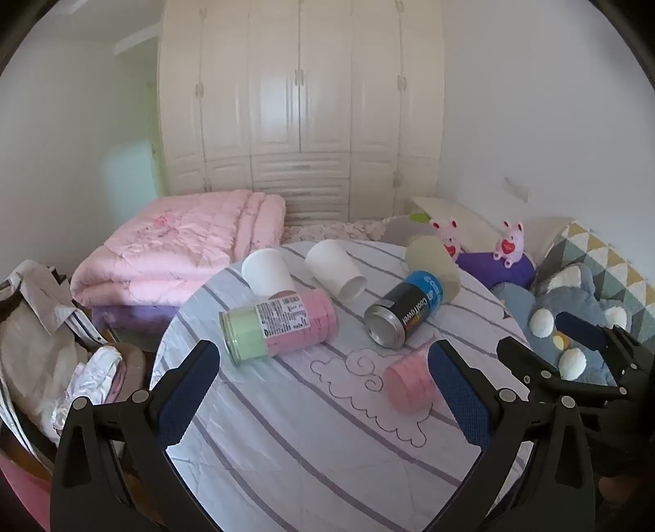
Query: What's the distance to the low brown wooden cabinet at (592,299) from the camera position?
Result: Not found
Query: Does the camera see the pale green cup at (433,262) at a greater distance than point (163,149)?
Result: No
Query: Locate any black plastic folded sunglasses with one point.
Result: Not in frame
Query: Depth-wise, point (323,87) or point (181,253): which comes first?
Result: Point (181,253)
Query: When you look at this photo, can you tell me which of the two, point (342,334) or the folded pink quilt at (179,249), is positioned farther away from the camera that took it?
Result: The folded pink quilt at (179,249)
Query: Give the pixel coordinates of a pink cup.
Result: (409,380)
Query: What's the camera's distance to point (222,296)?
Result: 38 cm
